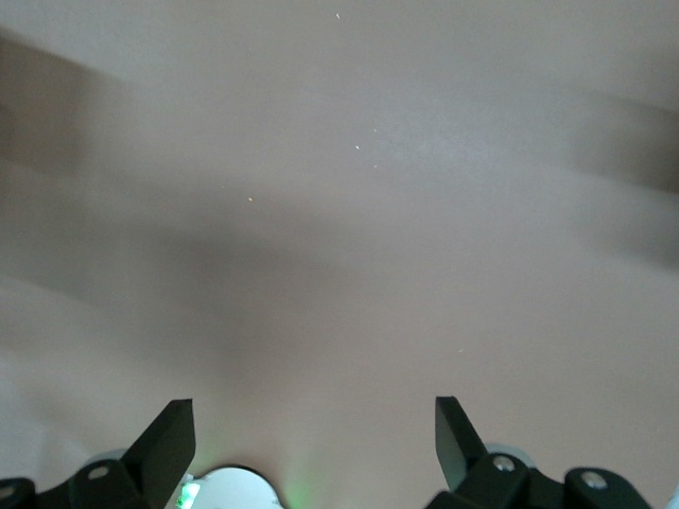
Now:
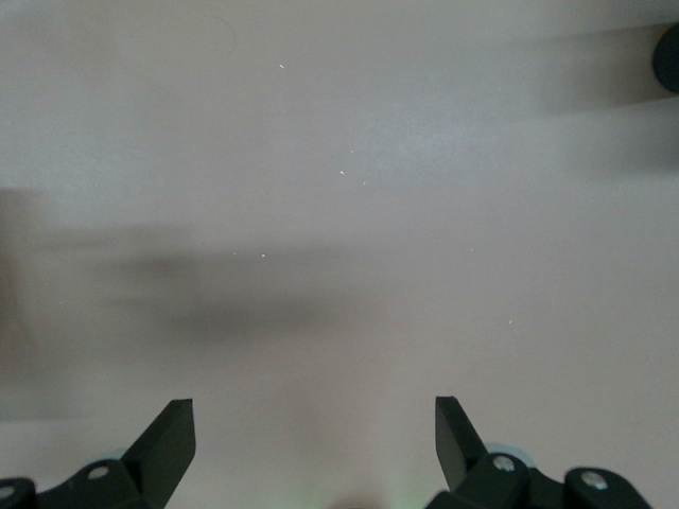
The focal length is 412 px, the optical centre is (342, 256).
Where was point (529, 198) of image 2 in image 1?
[525, 242]
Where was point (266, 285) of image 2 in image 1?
[243, 229]
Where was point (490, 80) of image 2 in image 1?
[535, 113]
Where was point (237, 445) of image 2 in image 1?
[159, 371]
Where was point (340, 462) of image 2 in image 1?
[252, 421]
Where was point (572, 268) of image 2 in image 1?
[537, 322]
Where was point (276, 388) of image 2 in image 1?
[217, 331]
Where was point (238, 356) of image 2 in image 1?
[190, 287]
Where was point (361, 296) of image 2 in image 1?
[330, 273]
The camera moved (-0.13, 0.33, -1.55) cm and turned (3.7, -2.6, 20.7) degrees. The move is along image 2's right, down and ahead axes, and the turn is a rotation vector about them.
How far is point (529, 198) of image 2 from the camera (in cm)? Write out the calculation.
Same point in image 1: (525, 242)
Lens distortion: small
Corrected for the turn = (525, 242) rotated by (-3.7, 2.6, -20.7) degrees = (534, 200)
Parallax in x = 534 - 529 = 5 px, too small to triangulate
Depth ≈ 58.6 cm
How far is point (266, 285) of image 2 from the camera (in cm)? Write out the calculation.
Same point in image 1: (243, 229)
Lens distortion: small
Corrected for the turn = (243, 229) rotated by (-3.7, 2.6, -20.7) degrees = (264, 288)
Parallax in y = 288 - 285 = 3 px, too small to triangulate
Depth ≈ 63.1 cm
